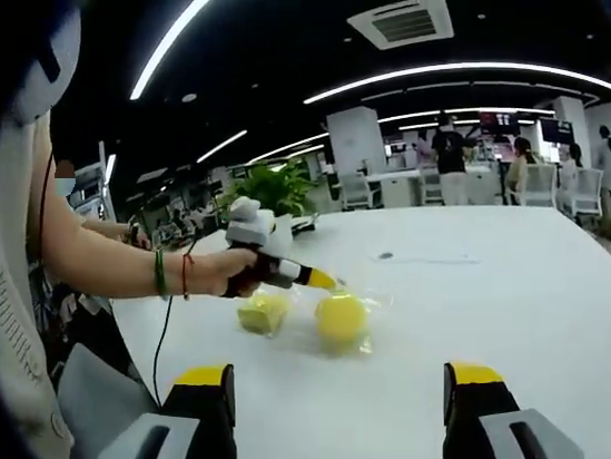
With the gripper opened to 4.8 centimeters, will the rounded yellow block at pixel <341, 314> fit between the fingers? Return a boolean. false
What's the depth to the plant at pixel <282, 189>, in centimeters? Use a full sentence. Measured from the camera, the plant at pixel <282, 189> is 79.3 centimeters away.
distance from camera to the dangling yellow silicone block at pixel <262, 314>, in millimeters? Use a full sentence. Relative to the camera, the dangling yellow silicone block at pixel <262, 314> sits at a depth of 408 millimeters.
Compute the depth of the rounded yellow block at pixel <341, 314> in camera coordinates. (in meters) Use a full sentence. In this image, the depth of the rounded yellow block at pixel <341, 314> is roughly 0.342 meters.
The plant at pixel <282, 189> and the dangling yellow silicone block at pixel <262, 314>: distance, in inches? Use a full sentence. Taking depth into account, the plant at pixel <282, 189> and the dangling yellow silicone block at pixel <262, 314> are 20.8 inches apart.
